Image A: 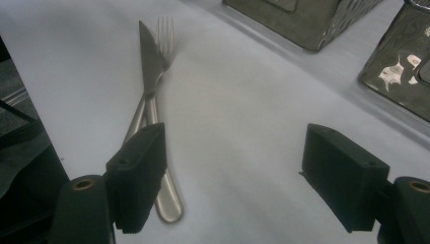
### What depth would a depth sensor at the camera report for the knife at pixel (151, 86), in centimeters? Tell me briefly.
21.2 cm from the camera.

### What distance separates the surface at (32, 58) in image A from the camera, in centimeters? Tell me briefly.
That's 26.3 cm.

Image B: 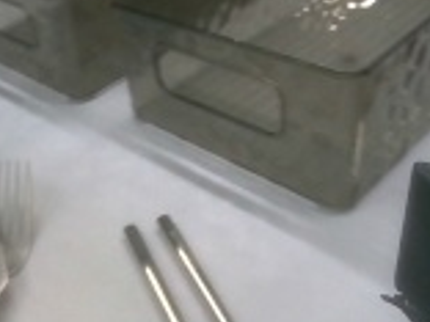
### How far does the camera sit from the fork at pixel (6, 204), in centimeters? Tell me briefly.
I'd estimate 31.0 cm.

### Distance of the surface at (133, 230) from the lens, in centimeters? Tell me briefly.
Somewhere near 28.7 cm.

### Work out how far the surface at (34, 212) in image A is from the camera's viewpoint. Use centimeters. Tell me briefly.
Approximately 21.1 cm.

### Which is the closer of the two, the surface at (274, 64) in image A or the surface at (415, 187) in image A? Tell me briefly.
The surface at (415, 187) in image A sits closer.

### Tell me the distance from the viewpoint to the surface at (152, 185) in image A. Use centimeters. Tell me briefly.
About 8.1 cm.

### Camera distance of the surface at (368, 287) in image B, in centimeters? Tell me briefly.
I'd say 26.0 cm.

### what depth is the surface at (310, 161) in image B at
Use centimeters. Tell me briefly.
Its depth is about 28.7 cm.

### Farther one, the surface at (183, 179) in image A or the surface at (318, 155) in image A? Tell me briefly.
The surface at (183, 179) in image A is farther.

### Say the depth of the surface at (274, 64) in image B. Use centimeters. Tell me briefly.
The depth is 26.7 cm.

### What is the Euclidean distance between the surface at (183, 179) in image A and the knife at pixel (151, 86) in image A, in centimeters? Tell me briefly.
Around 9.5 cm, point to point.

